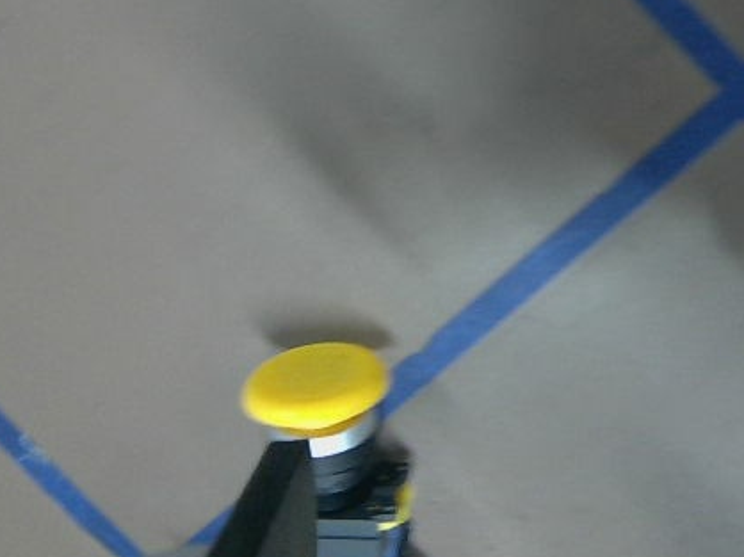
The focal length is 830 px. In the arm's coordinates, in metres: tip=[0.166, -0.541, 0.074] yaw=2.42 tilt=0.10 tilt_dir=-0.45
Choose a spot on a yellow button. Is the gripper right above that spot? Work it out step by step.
Yellow button: at (314, 388)
Where the gripper would land: (566, 321)
Offset right in the image ≈ -0.066 m
Offset up in the image ≈ -0.009 m
Image right, in the arm's axes = (cos(yaw), sin(yaw)) = (cos(2.42), sin(2.42)) = (-0.751, 0.661)
Image up, in the arm's axes = (-sin(yaw), cos(yaw)) = (-0.661, -0.751)
Move = offset right × image right + offset up × image up = -0.066 × (-0.751, 0.661) + (-0.009) × (-0.661, -0.751) = (0.056, -0.037) m
Target = tip + move = (0.166, -0.541) + (0.056, -0.037) = (0.222, -0.578) m
Distance to move = √(0.056² + (-0.037)²) = 0.067 m
Lined up (within 0.02 m)? 0.067 ≥ 0.02, so no
